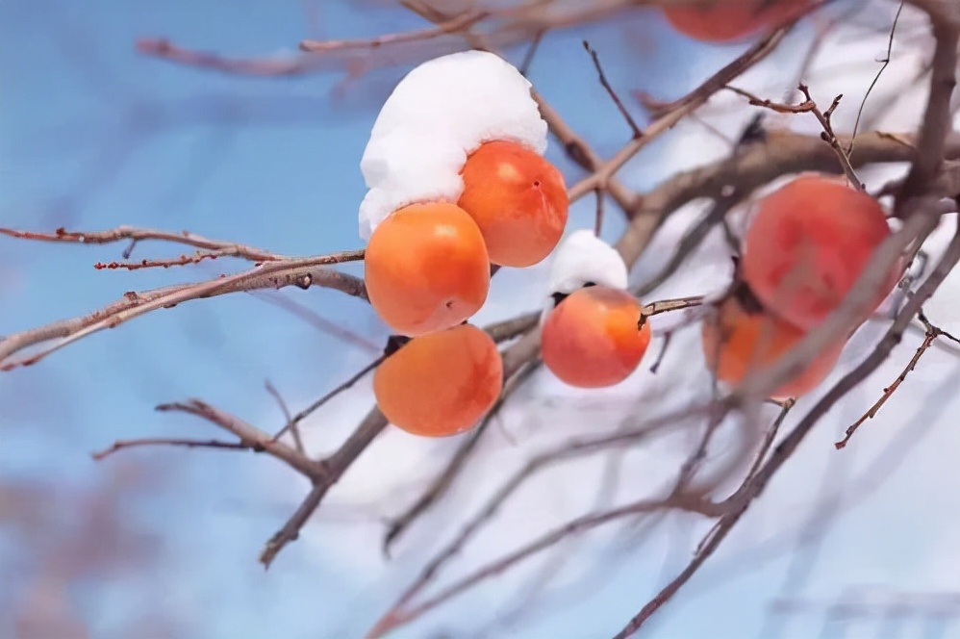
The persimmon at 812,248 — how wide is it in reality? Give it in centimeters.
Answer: 6.0
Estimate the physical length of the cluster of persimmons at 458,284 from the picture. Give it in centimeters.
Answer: 13.6
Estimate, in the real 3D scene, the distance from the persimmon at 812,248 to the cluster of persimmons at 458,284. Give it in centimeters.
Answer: 14.0
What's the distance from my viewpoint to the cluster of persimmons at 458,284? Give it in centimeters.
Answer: 39.0
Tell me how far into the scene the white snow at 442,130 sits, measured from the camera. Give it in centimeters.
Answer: 43.4
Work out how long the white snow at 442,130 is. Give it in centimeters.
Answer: 9.5
